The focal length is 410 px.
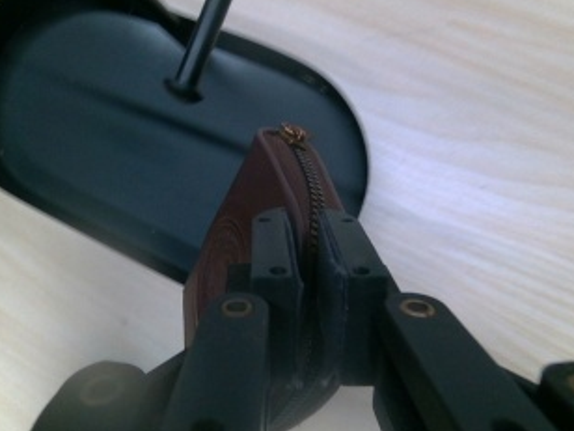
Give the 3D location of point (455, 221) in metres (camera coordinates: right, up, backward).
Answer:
(0.102, -0.003, -0.252)

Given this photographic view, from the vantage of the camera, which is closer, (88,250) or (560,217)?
(560,217)

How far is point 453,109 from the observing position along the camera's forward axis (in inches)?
9.93

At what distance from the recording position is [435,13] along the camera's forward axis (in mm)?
254

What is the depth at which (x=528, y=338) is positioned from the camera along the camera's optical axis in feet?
0.806

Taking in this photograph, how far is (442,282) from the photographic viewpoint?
0.252m

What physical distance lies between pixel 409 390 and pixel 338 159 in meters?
0.206

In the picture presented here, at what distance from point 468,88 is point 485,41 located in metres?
0.029

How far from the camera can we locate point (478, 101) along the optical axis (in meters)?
0.250

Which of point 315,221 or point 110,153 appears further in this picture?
point 110,153

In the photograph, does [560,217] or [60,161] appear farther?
[60,161]

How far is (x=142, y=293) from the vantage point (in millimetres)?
277

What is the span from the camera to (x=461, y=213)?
0.251 meters

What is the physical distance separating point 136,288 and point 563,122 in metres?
0.288

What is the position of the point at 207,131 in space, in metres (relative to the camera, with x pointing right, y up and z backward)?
(-0.054, 0.056, -0.270)

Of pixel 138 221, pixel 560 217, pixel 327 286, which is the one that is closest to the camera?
pixel 327 286

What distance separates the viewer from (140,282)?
278mm

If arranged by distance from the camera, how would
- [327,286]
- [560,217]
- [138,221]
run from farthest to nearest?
[138,221]
[560,217]
[327,286]

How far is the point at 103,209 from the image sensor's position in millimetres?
282

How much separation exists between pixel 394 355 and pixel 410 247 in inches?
7.69

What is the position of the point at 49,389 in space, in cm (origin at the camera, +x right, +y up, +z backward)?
(-17.4, -12.7, -28.6)

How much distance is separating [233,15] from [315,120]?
9.3cm

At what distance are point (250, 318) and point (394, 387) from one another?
1.10 inches
